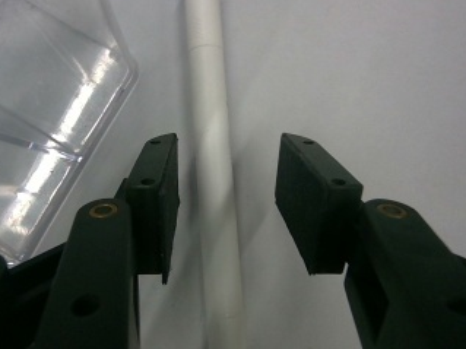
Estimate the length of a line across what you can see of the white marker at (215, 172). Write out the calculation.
Real size ~ 1.2 cm
Edge pixels: (196, 174), (231, 172)
Size in pixels = sqrt((231 - 196)**2 + (174 - 172)**2) = 35 px
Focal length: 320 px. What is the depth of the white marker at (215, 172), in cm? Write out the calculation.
Distance from the camera = focal length * real size / size in pixels = 320 * 1.2 / 35 = 11.0 cm
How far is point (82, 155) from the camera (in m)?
0.12
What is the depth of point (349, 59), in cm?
12.5
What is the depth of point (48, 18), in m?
0.12
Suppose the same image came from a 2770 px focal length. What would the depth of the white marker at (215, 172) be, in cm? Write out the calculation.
Distance from the camera = focal length * real size / size in pixels = 2770 * 1.2 / 35 = 95.0 cm
